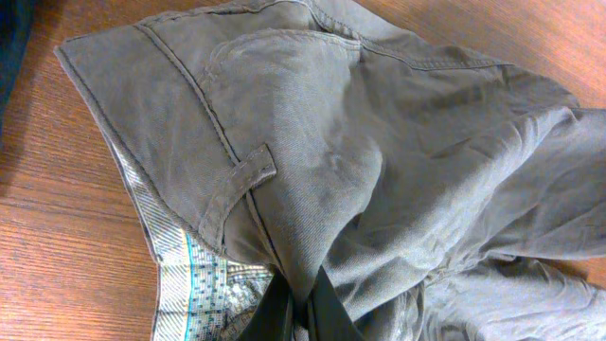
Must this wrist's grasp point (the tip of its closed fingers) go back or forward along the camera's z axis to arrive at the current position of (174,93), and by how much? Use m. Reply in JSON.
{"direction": "forward", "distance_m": 0.096}

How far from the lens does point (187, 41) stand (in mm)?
208

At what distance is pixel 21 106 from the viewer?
0.183 m

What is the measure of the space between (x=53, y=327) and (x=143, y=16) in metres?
0.208

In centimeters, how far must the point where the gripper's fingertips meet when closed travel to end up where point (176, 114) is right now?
13.9

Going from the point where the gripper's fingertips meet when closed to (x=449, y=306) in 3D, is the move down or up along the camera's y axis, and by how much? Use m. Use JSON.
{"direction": "down", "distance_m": 0.104}

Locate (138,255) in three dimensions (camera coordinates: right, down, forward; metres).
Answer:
(-0.112, 0.056, 0.205)

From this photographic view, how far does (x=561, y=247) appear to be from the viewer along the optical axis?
31.9 cm

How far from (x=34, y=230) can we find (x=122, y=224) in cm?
4.7

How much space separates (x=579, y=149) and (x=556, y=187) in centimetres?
4.7

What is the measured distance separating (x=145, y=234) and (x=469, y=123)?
0.902ft

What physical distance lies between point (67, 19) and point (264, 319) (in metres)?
0.231

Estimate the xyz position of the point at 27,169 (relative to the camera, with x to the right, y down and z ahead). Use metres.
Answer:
(-0.168, -0.001, 0.184)

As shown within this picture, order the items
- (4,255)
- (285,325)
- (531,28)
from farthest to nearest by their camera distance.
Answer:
(531,28)
(4,255)
(285,325)

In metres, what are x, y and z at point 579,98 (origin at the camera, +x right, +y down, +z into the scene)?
(0.342, -0.090, 0.378)

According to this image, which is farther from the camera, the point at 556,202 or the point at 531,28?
the point at 531,28

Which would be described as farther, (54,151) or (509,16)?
(509,16)

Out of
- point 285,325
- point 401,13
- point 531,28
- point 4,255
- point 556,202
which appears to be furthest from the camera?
point 531,28

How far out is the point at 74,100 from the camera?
193 mm

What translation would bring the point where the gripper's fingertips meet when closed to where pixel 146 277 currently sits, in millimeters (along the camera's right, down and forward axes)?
(-106, 38, 111)

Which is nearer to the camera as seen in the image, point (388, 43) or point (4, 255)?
point (4, 255)

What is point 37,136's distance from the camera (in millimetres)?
186

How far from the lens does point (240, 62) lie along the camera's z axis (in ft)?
0.696

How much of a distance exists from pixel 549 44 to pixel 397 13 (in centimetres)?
21.7

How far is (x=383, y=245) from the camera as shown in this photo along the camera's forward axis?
0.235 m

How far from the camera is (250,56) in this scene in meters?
0.216

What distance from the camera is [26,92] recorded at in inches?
7.26
